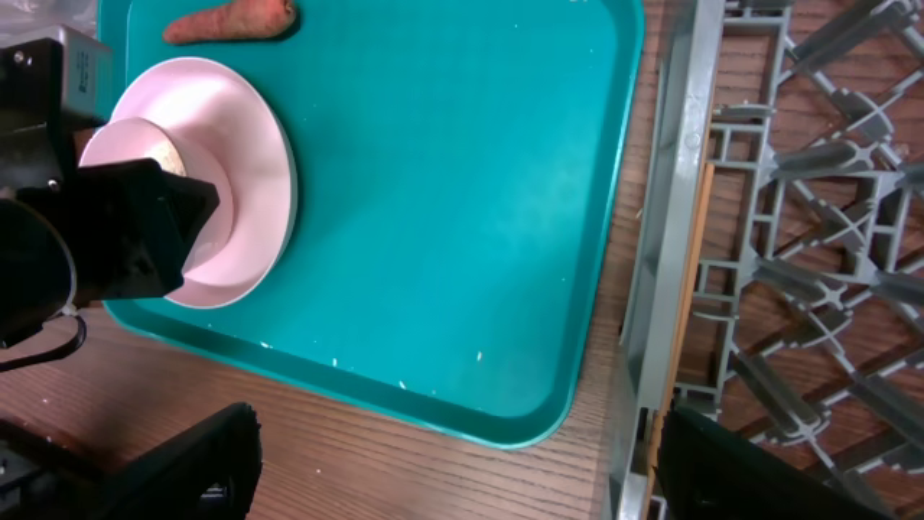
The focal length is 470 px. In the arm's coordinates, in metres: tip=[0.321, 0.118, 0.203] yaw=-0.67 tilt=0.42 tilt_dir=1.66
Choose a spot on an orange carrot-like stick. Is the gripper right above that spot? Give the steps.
Orange carrot-like stick: pixel (233, 22)
Going straight down, the gripper lands at: (556, 274)
Gap right in the picture ≈ -0.221 m
Gap up in the picture ≈ 0.164 m
Picture right, in the arm's axes = (cos(yaw), sin(yaw)) = (cos(-0.67), sin(-0.67)) = (0.784, -0.621)
Picture up, in the arm's axes = (-sin(yaw), cos(yaw)) = (0.621, 0.784)
Move = gap right · picture right + gap up · picture up = -0.221 · (0.784, -0.621) + 0.164 · (0.621, 0.784) = (-0.071, 0.266) m
Target = tip + move = (0.321, 0.118) + (-0.071, 0.266) = (0.250, 0.384) m
Length of the move = √((-0.071)² + 0.266²) = 0.275 m
Lined up (within 0.02 m)? 0.275 ≥ 0.02, so no
